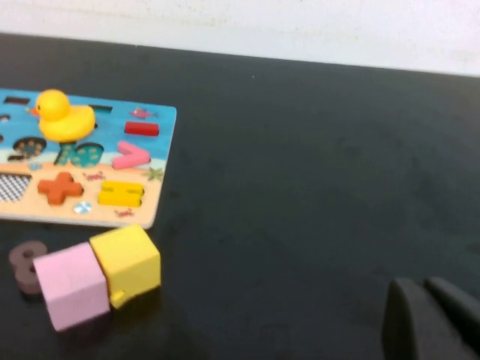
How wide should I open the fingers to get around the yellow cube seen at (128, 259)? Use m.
Close to 0.036 m.

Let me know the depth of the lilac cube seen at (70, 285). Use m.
Around 0.264 m.

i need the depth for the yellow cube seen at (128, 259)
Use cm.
28.2 cm or so.

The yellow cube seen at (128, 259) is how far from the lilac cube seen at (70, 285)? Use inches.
I get 1.4 in.

